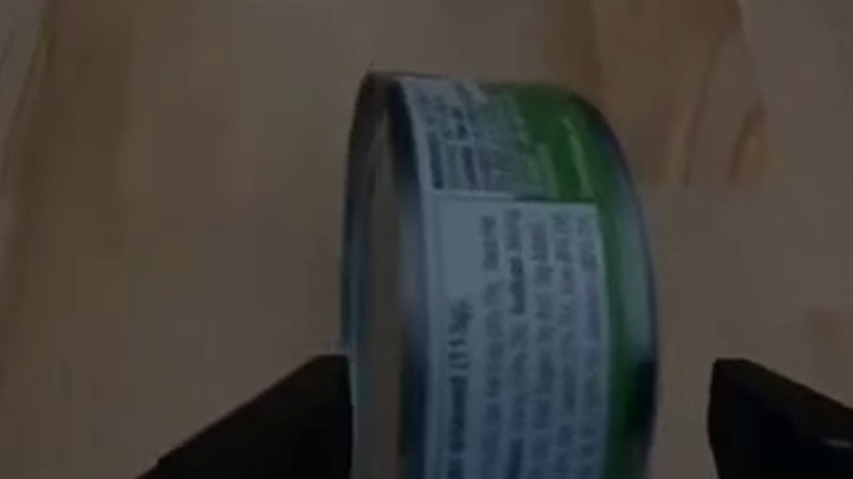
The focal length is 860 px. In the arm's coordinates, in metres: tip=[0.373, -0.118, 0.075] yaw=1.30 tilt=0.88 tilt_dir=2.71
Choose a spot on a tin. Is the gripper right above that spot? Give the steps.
Tin: pixel (491, 332)
Where the gripper would land: (543, 403)
Gap right in the picture ≈ -0.008 m
Gap up in the picture ≈ 0.006 m
Picture right, in the arm's axes = (cos(yaw), sin(yaw)) = (cos(1.30), sin(1.30)) = (0.267, 0.964)
Picture up, in the arm's axes = (-sin(yaw), cos(yaw)) = (-0.964, 0.267)
Move = gap right × picture right + gap up × picture up = -0.008 × (0.267, 0.964) + 0.006 × (-0.964, 0.267) = (-0.008, -0.006) m
New position = tip + move = (0.373, -0.118) + (-0.008, -0.006) = (0.365, -0.124) m
Length of the move = √((-0.008)² + (-0.006)²) = 0.010 m
Lined up (within 0.02 m)? 0.010 < 0.02, so yes
